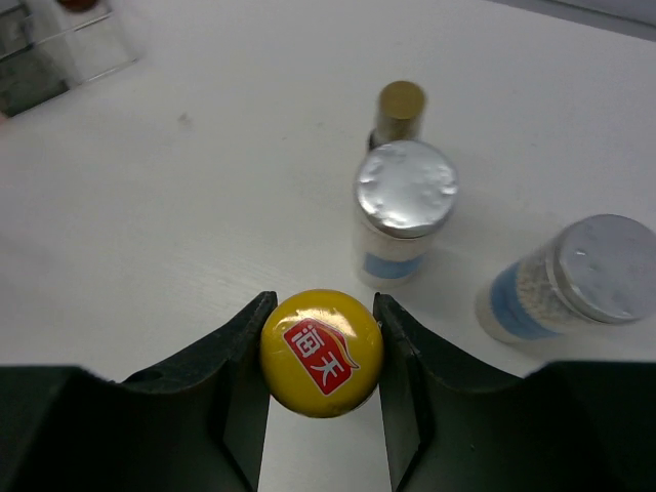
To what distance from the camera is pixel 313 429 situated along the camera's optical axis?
0.32 m

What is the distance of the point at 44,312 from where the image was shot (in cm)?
36.4

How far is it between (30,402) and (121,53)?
0.52m

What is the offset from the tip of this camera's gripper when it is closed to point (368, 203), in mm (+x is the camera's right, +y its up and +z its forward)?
(24, 43, 74)

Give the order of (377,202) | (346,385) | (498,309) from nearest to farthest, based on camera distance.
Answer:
(346,385), (377,202), (498,309)

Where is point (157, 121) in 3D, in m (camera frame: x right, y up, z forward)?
(-0.176, 0.129, 0.422)

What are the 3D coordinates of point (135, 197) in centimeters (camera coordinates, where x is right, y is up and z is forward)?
(-18.6, 4.6, 39.6)

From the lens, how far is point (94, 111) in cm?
43.0

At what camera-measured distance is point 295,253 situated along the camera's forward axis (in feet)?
1.21

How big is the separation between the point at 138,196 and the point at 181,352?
0.35 meters

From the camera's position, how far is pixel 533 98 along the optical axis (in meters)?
0.41

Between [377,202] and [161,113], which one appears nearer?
[377,202]

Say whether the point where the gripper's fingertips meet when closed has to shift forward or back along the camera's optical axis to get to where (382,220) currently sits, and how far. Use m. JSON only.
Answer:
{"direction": "forward", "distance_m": 0.072}

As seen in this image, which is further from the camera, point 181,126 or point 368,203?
point 181,126

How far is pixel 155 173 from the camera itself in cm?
40.3

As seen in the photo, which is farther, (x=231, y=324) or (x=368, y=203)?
(x=368, y=203)

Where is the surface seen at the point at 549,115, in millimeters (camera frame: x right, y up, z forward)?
(226, 130, 401)

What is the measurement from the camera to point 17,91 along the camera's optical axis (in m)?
0.40

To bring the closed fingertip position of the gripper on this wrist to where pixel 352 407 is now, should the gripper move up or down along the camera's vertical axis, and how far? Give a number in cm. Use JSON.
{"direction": "down", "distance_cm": 2.0}

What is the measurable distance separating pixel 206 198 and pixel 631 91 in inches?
17.37

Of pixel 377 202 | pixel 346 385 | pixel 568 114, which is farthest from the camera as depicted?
pixel 568 114

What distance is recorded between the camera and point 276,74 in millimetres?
433

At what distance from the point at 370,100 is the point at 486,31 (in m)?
0.16

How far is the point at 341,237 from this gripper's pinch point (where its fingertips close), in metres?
0.23

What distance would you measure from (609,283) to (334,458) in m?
0.23

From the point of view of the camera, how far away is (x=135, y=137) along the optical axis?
417 mm

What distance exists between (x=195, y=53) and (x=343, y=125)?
192 millimetres
